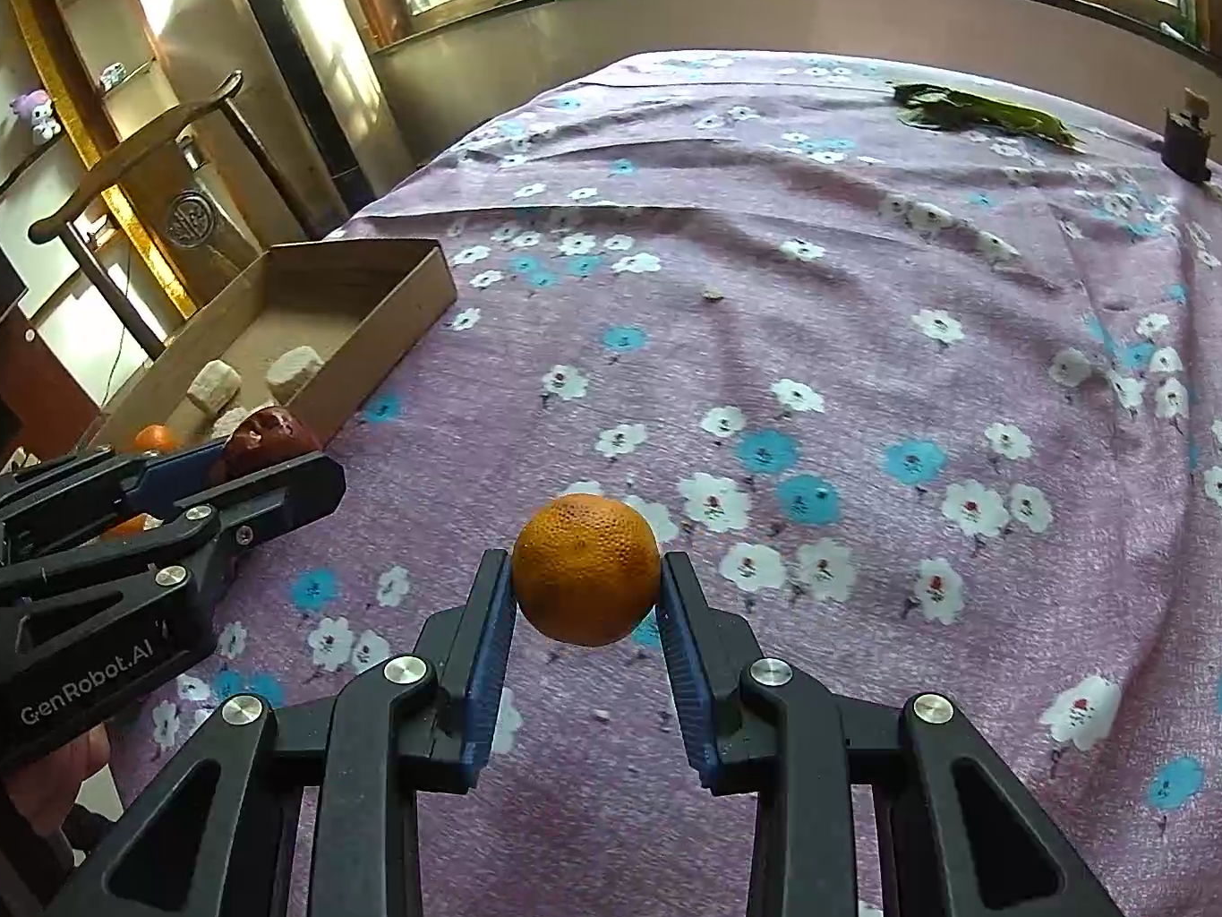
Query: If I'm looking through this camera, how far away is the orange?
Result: Looks like 0.106m.
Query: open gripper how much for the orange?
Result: The orange: about 0.031m.
